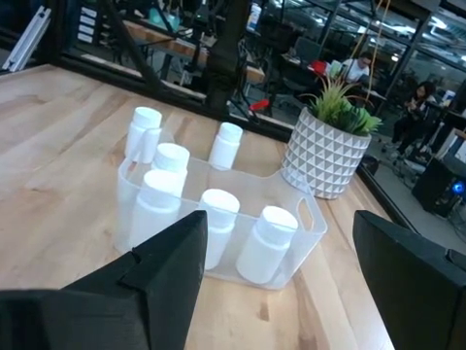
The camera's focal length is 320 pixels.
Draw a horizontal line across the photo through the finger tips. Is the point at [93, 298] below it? Yes.
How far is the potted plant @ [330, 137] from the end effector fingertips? 0.422m.
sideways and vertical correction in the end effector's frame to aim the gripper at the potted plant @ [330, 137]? Right: 0.107m, down: 0.068m.
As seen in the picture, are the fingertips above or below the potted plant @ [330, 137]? Below.
